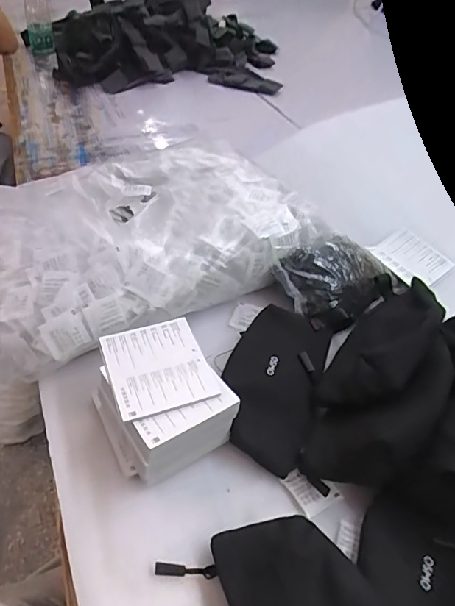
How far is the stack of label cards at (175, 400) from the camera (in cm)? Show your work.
Opposite edges: (123, 331), (181, 471)
Physical size ≈ 14.5 cm
Apparent size = sqrt((181 - 123)^2 + (471 - 331)^2) = 152 px
Focal length ≈ 460 px
Depth = focal length * physical size / apparent size = 460 * 14.5 / 152 = 43.9 cm
